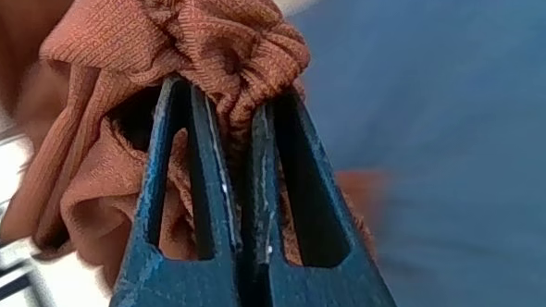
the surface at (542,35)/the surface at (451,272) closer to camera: surface at (451,272)
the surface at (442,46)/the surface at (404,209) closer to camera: surface at (404,209)
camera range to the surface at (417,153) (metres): 0.643
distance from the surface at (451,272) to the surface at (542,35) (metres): 0.294
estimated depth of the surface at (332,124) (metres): 0.684
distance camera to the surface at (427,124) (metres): 0.661
